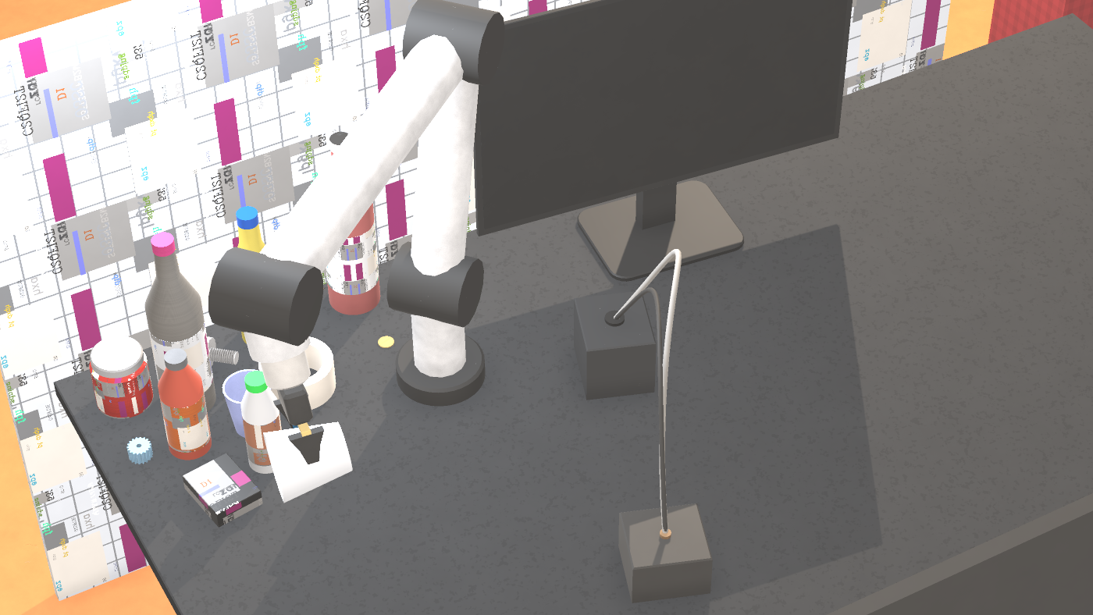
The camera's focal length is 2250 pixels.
Can you tell if the jar at (120, 377) is more than 1.4 m away from the camera?
A. No B. Yes
Answer:
B. Yes
Please tell me whether the spot at pixel (82, 82) or the spot at pixel (857, 8) is farther from the camera.
A. the spot at pixel (82, 82) B. the spot at pixel (857, 8)
Answer:
B. the spot at pixel (857, 8)
Give me the depth of the cup at (296, 466).
A. 5.33 m B. 2.71 m
Answer:
B. 2.71 m
At what distance from the camera does the spot at pixel (205, 382) appear?
A. 7.76 m B. 3.12 m C. 4.92 m D. 12.24 m
Answer:
B. 3.12 m
